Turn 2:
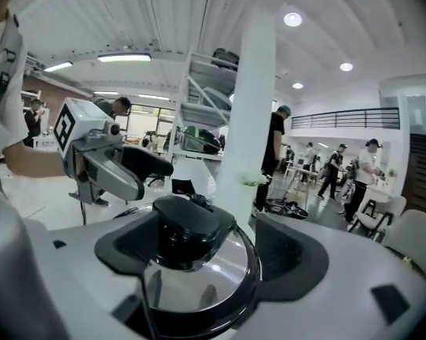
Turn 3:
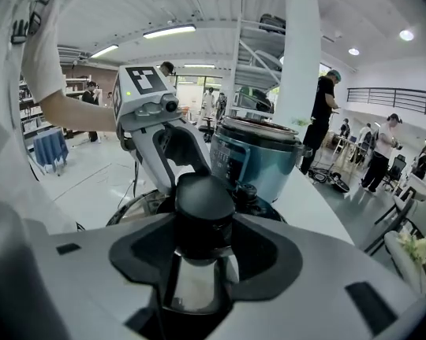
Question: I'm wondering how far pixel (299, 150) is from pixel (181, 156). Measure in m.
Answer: 0.24

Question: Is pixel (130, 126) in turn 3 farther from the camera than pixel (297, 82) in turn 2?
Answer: no

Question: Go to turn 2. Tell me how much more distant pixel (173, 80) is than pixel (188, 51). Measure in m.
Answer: 1.29

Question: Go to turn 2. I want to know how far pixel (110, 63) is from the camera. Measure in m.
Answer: 1.81

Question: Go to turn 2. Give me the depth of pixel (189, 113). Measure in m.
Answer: 1.26

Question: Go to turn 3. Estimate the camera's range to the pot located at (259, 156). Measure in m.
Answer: 0.23

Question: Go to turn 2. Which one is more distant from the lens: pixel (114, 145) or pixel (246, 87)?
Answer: pixel (246, 87)

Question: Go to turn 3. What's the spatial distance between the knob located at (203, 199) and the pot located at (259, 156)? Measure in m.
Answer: 0.17

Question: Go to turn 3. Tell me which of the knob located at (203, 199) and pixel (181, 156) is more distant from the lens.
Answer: pixel (181, 156)

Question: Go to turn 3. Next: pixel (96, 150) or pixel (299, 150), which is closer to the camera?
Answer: pixel (299, 150)

